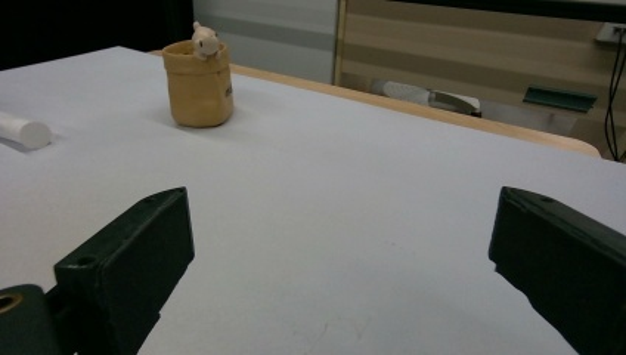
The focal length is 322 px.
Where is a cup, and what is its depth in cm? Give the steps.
Position in the image: (200, 83)
Edges: (196, 56), (201, 127)
Apparent span = sqrt((201 - 196)**2 + (127 - 56)**2) = 71 px
Actual span ~ 7.3 cm
Depth = focal length * actual span / apparent span = 322 * 7.3 / 71 = 33.1 cm
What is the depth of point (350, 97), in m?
0.517
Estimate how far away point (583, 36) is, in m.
1.047
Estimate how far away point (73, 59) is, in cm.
55.1
